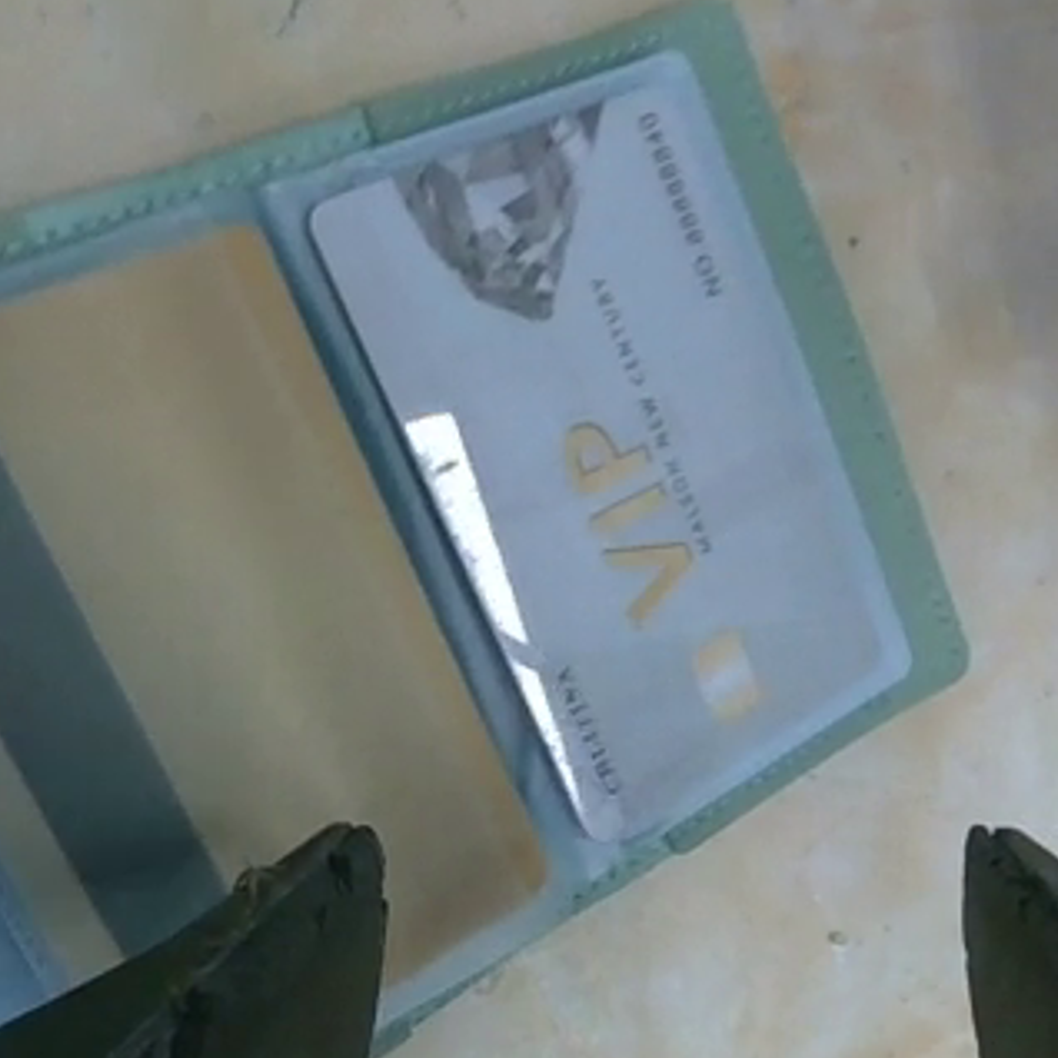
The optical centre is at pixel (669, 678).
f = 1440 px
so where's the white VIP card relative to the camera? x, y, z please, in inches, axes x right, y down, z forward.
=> (-0.6, -2.0, 7.2)
